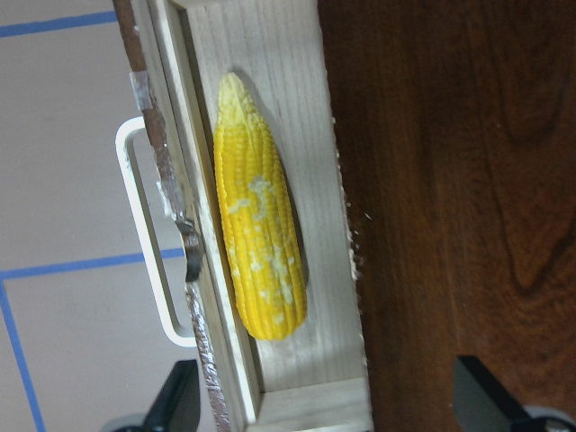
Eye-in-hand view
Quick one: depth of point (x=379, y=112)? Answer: 237mm, roughly.
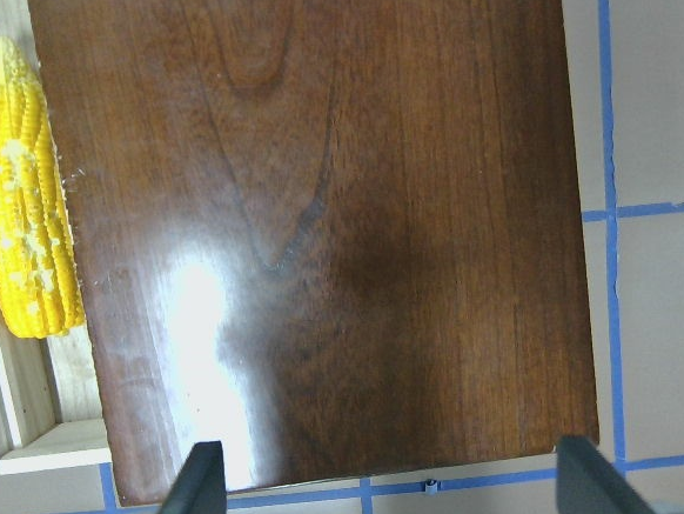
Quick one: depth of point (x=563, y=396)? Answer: 288mm, roughly.
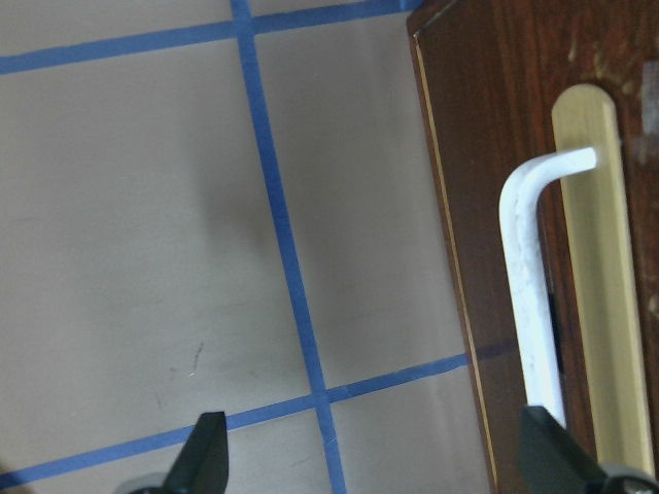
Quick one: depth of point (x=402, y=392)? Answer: 335mm, roughly.
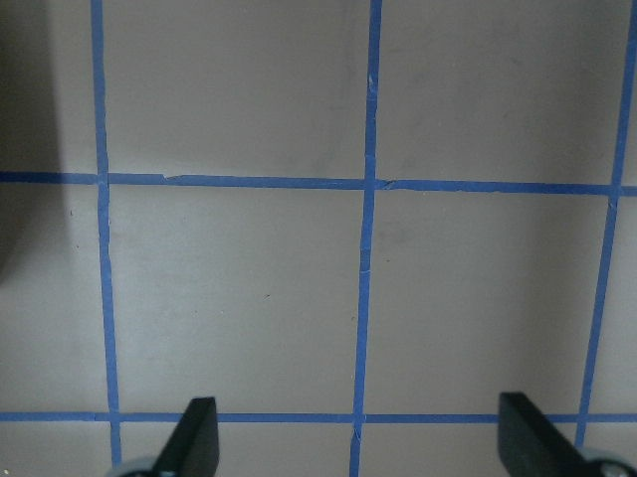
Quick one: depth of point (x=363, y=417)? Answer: 480mm, roughly.
